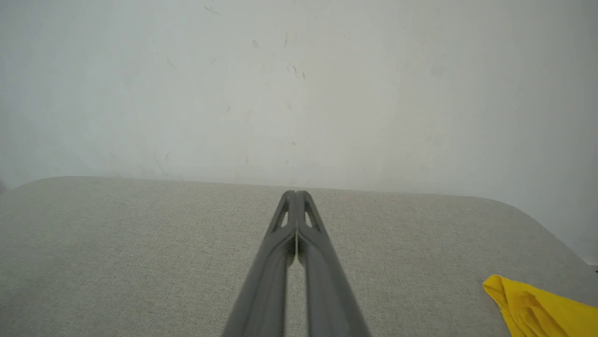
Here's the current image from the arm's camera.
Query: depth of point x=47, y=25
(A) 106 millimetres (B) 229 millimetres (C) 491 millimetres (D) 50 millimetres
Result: (C) 491 millimetres
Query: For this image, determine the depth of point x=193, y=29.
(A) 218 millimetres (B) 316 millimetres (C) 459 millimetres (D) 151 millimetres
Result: (C) 459 millimetres
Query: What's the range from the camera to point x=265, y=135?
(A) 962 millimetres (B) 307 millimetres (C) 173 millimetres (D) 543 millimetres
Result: (D) 543 millimetres
